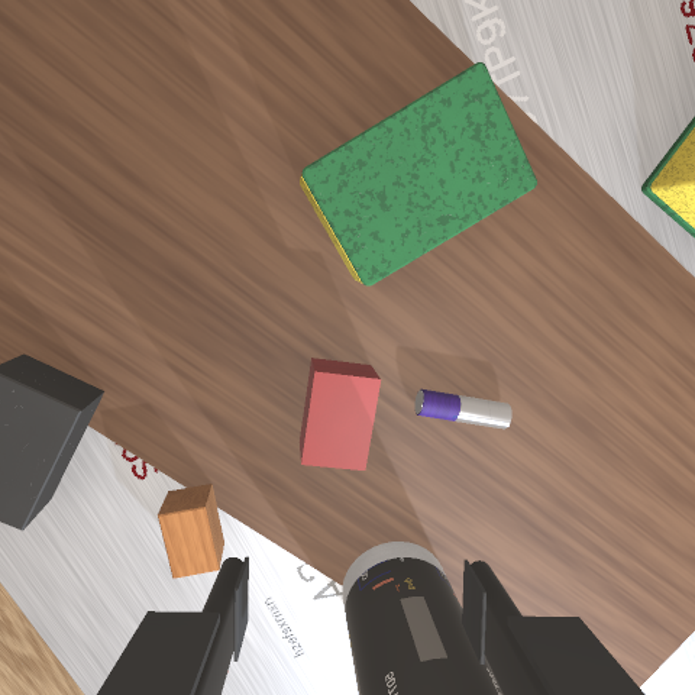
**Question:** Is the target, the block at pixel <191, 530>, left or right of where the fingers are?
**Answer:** left

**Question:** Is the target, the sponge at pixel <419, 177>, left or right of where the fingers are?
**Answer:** right

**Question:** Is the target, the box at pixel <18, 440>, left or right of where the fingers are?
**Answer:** left

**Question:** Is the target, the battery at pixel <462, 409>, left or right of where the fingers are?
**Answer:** right

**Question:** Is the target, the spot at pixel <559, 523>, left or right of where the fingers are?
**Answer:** right

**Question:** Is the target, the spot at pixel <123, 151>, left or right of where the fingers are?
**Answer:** left

